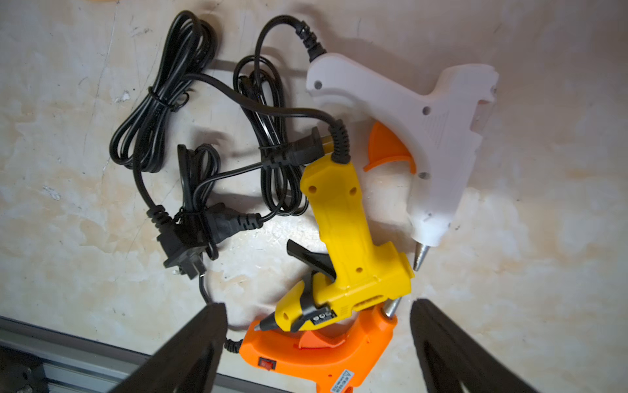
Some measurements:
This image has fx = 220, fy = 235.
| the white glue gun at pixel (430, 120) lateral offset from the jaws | 6.8 cm right |
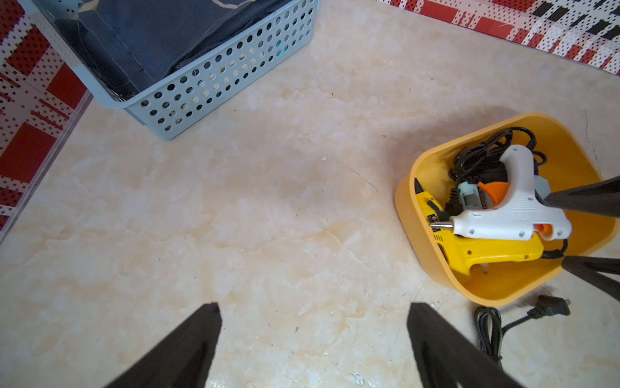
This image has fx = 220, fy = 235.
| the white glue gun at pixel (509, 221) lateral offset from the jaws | 20.4 cm right |
